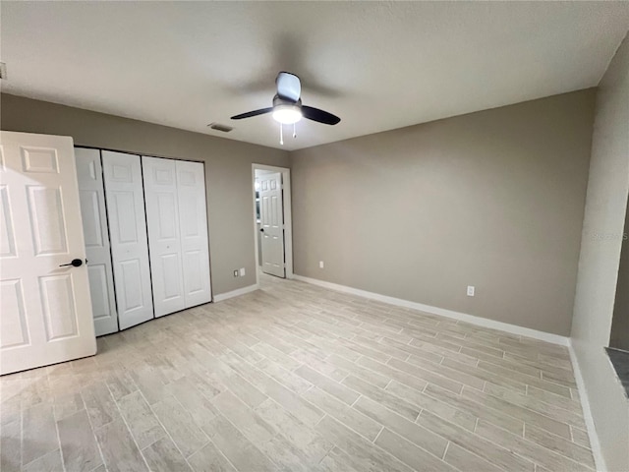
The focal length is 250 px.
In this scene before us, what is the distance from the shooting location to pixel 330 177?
4262 millimetres

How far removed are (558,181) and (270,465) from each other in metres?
3.38

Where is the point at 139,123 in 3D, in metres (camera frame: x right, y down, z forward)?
(-2.11, -1.35, 3.02)

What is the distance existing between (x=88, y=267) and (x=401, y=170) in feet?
12.9

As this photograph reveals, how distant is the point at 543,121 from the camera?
250cm

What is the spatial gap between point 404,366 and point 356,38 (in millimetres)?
2571

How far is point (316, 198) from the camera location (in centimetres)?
451

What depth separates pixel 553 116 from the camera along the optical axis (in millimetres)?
2445

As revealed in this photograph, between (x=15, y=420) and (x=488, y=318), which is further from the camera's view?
(x=488, y=318)

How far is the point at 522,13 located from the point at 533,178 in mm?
1756

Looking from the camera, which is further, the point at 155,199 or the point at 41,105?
the point at 155,199

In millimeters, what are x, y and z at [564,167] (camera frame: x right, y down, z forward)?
(2420, -661, 2436)

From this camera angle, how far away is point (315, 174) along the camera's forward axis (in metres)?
4.48

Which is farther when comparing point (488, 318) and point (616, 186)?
point (488, 318)

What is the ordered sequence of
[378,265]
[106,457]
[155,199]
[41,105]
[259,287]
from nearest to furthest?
[106,457], [41,105], [155,199], [378,265], [259,287]

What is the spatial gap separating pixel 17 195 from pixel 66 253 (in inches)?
22.9

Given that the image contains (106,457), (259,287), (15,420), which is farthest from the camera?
(259,287)

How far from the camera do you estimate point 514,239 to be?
9.00ft

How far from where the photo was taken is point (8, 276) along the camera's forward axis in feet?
6.98

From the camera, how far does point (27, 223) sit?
2.17 m

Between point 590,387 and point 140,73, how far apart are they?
3.97 metres

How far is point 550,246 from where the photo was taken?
256 cm

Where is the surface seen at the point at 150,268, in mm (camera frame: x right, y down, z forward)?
(-2108, 424, 3242)
